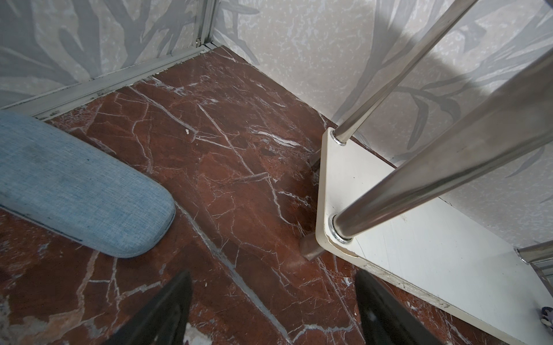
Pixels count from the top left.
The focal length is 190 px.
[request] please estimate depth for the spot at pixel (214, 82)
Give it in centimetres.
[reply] 36.3 cm
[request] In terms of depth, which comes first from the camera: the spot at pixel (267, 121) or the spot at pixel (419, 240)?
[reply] the spot at pixel (419, 240)
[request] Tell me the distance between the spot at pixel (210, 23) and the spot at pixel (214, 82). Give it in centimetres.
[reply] 21.4 cm
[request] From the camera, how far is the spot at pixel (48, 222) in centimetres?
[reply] 13.3 cm
